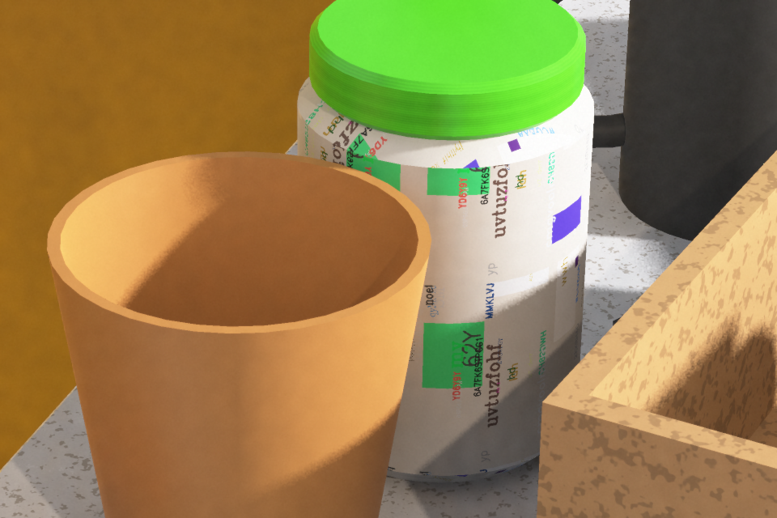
Quick one: depth of the jar @ (484, 197)? -> 67.9 cm
Which one's further back, pixel (98, 193) or pixel (57, 350)? -> pixel (57, 350)
Give me the range from the camera to pixel (486, 167). -> 67.6 cm
From the camera, how far is pixel (469, 369)? -> 70.2 cm
At what distance from the camera does pixel (209, 429) appear? -> 62.7 cm
Length of the straight line joining pixel (98, 193) and the jar @ (484, 197)? -> 9.2 cm
